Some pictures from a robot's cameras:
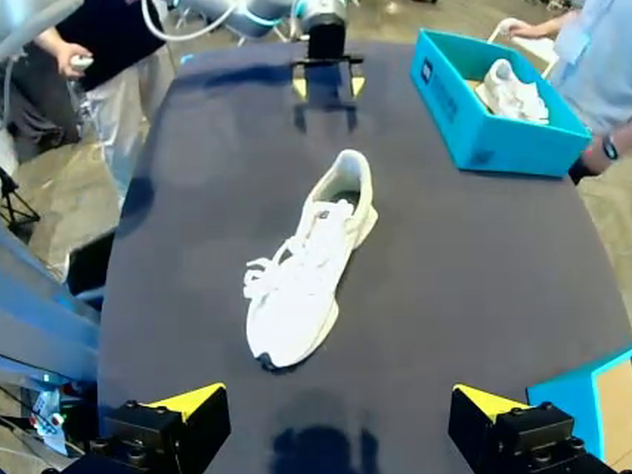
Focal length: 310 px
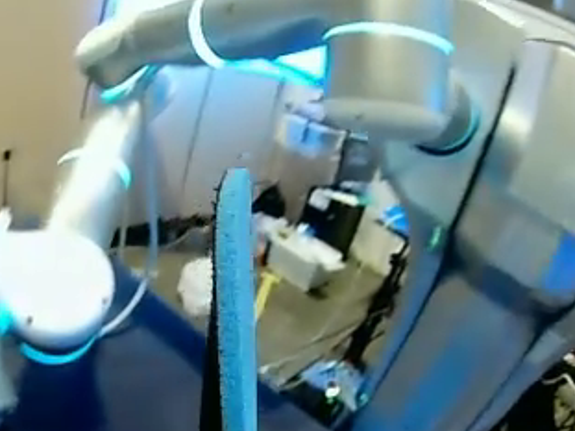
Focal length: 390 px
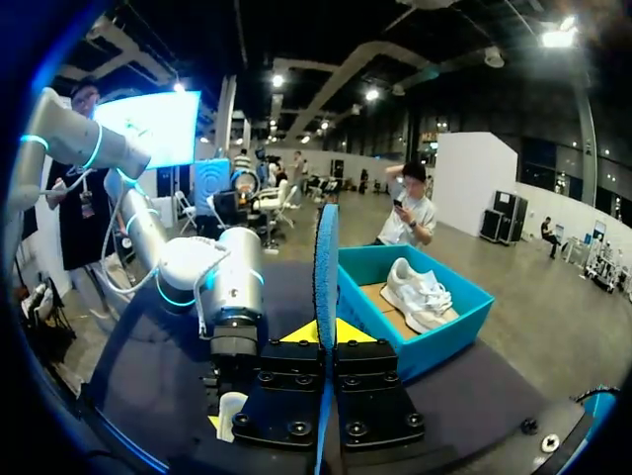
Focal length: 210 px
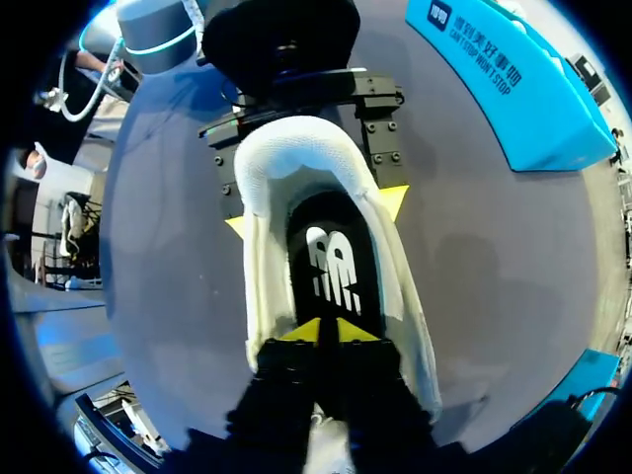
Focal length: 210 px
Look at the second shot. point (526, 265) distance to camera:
457 millimeters
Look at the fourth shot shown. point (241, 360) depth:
166 millimeters
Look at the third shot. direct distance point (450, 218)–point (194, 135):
6175 millimeters
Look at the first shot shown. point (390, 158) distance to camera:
555 millimeters
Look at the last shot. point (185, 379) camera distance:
166 millimeters
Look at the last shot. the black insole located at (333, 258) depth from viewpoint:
121 millimeters
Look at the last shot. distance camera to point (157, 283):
178 millimeters
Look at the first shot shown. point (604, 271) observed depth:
431 millimeters
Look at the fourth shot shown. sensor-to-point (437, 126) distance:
177 millimeters
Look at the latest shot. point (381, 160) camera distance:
116 millimeters
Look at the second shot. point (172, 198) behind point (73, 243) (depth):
2283 millimeters
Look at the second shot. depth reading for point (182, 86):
2249 millimeters
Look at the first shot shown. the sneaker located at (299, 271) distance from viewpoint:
370 millimeters
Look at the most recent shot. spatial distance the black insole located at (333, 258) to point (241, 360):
145 millimeters
